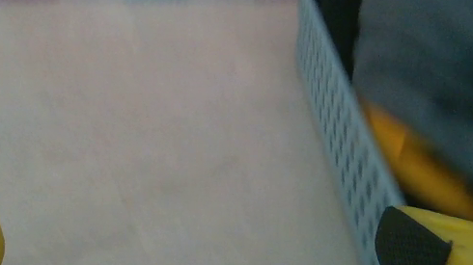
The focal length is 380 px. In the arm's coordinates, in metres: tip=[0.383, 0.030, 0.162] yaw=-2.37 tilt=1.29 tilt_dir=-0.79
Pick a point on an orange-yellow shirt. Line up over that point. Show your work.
Orange-yellow shirt: pixel (420, 163)
Spot straight below the gripper: below the image
Gap right in the image ≈ 0.115 m
Gap up in the image ≈ 0.069 m
Image right, in the arm's axes = (cos(yaw), sin(yaw)) = (cos(-2.37), sin(-2.37)) = (-0.717, -0.697)
Image up, in the arm's axes = (-sin(yaw), cos(yaw)) = (0.697, -0.717)
Move = gap right × image right + gap up × image up = 0.115 × (-0.717, -0.697) + 0.069 × (0.697, -0.717) = (-0.034, -0.130) m
New position = tip + move = (0.383, 0.030) + (-0.034, -0.130) = (0.349, -0.100) m
Length of the move = √((-0.034)² + (-0.130)²) = 0.134 m
Lined up already (within 0.02 m)? 0.134 ≥ 0.02, so no
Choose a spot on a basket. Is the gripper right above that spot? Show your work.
Basket: pixel (341, 129)
Spot straight below the gripper: below the image
Gap right in the image ≈ 0.101 m
Gap up in the image ≈ 0.127 m
Image right, in the arm's axes = (cos(yaw), sin(yaw)) = (cos(-2.37), sin(-2.37)) = (-0.717, -0.697)
Image up, in the arm's axes = (-sin(yaw), cos(yaw)) = (0.697, -0.717)
Move = gap right × image right + gap up × image up = 0.101 × (-0.717, -0.697) + 0.127 × (0.697, -0.717) = (0.016, -0.161) m
New position = tip + move = (0.383, 0.030) + (0.016, -0.161) = (0.399, -0.131) m
Length of the move = √(0.016² + (-0.161)²) = 0.162 m
Lined up (within 0.02 m)? 0.162 ≥ 0.02, so no
